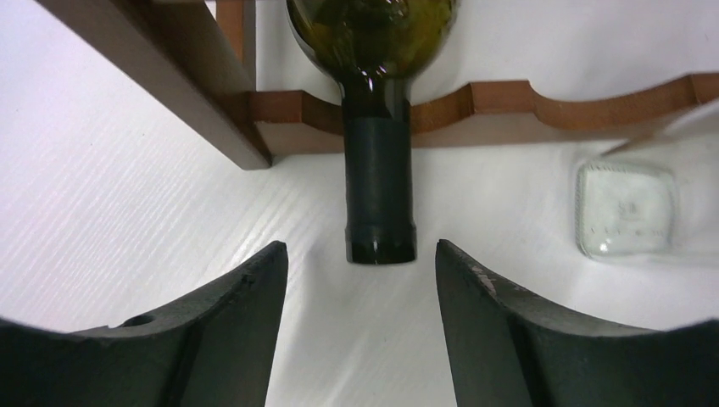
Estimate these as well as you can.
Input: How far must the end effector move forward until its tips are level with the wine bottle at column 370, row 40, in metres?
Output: about 0.054 m
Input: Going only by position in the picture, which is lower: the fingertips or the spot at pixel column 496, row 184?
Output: the fingertips
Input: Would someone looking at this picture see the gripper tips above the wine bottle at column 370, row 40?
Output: no
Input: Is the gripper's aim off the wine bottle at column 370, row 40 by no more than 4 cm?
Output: no
